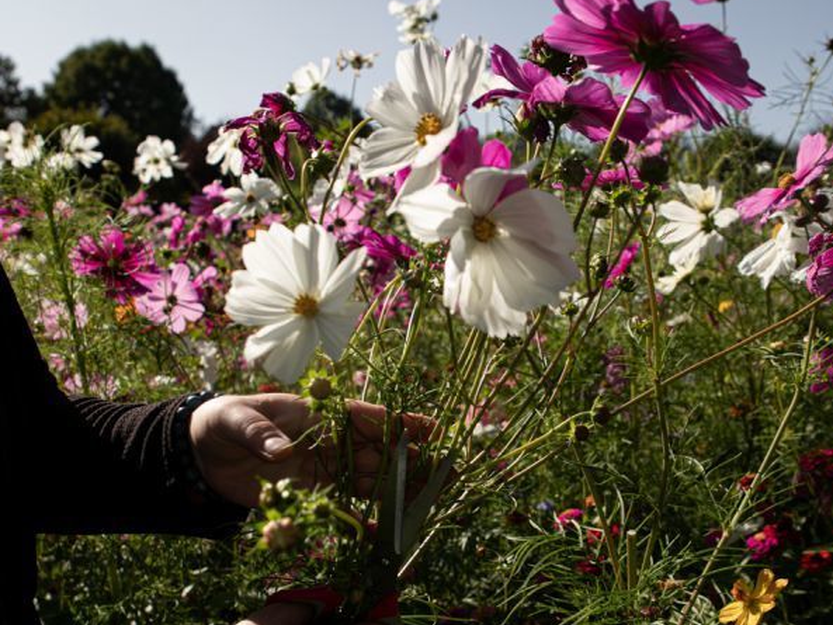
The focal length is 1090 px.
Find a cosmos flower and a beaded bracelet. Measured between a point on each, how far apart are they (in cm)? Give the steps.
Cosmos flower: pixel (651, 48), depth ≈ 49.5 cm
Beaded bracelet: pixel (187, 454), depth ≈ 67.3 cm
Gap in the image plane ≈ 32.0 cm
Depth gap = 67.3 − 49.5 = 17.8 cm
Total distance = √(gap in the image plane² + depth gap²) = √(32.0² + 17.8²) = 36.6 cm
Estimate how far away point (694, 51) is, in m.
0.49
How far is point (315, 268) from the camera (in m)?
0.47
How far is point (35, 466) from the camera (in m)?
0.70
